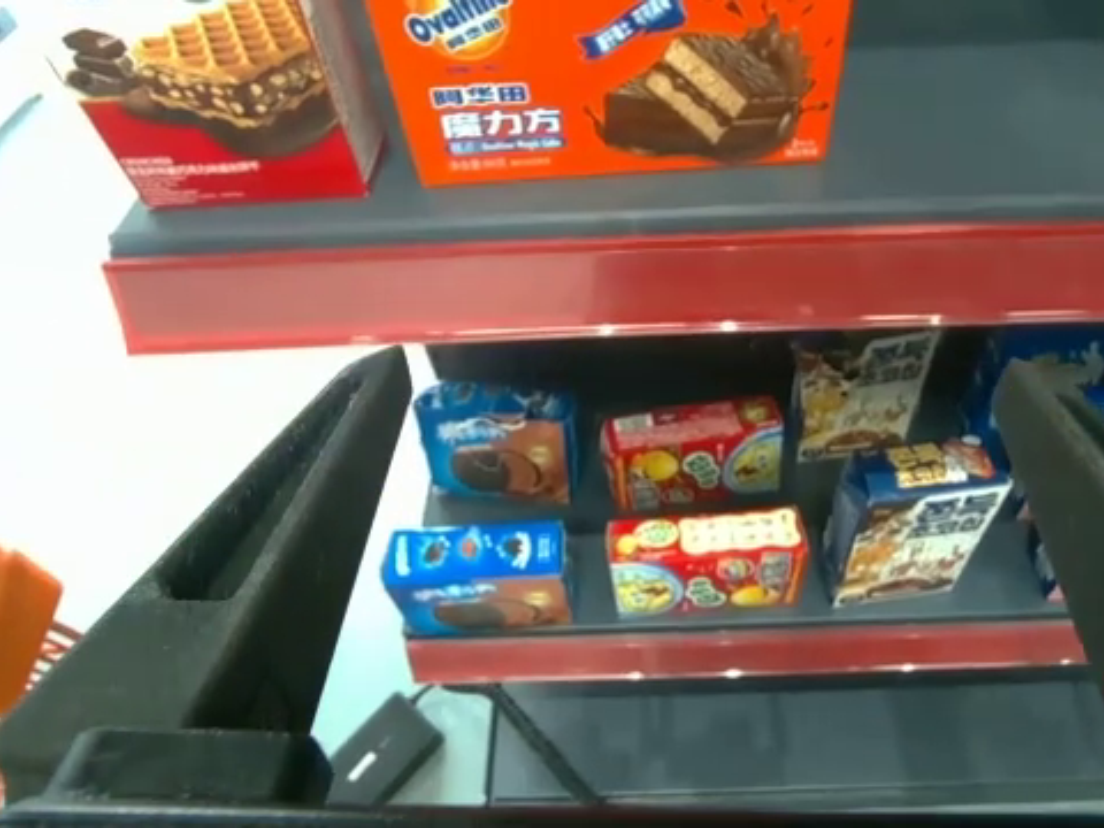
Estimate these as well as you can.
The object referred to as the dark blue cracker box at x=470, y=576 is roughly 126 millimeters long.
